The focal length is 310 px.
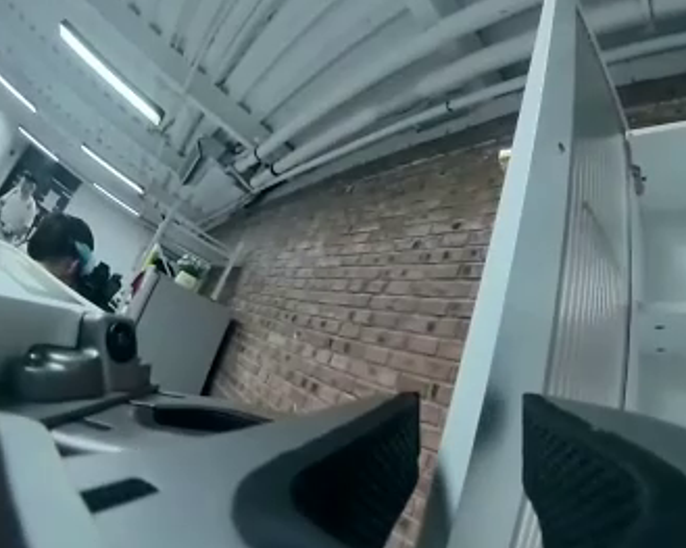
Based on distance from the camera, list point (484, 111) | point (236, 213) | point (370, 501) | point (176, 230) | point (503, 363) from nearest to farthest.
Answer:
point (370, 501)
point (503, 363)
point (484, 111)
point (176, 230)
point (236, 213)

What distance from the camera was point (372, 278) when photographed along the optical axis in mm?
1207

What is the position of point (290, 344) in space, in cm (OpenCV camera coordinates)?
(-23.1, 30.5, 143.7)

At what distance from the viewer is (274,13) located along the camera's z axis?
4.993ft

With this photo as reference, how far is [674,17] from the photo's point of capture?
38.0cm

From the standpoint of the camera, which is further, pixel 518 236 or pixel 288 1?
pixel 288 1

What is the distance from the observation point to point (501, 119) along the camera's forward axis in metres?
1.08

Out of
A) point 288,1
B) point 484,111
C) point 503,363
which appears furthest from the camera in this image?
point 288,1

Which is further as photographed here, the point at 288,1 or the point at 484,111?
the point at 288,1

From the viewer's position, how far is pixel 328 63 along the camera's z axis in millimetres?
1684

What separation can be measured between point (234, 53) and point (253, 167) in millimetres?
838

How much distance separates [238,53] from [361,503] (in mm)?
2478

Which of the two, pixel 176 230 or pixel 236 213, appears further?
pixel 236 213

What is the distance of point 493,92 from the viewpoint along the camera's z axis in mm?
975

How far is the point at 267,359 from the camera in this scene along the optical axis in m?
1.54

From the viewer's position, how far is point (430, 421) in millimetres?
750

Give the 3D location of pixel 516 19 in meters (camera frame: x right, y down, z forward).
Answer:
(0.635, -1.087, 0.932)

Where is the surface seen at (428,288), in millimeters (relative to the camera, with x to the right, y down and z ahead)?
(259, 48, 956)

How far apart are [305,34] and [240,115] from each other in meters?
1.07

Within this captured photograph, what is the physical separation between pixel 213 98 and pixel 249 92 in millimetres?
322

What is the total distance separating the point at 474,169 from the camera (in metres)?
1.05

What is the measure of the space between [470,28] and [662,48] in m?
0.65

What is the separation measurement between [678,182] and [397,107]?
116.5cm
